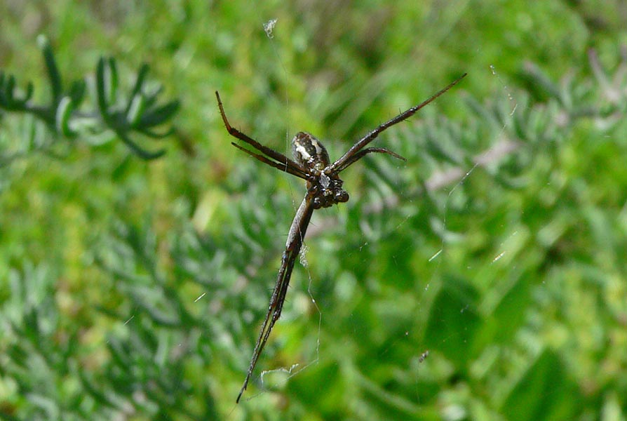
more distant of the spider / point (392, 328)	point (392, 328)
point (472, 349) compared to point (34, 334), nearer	point (34, 334)
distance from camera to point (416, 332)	192 millimeters
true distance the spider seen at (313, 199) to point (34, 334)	60 millimeters
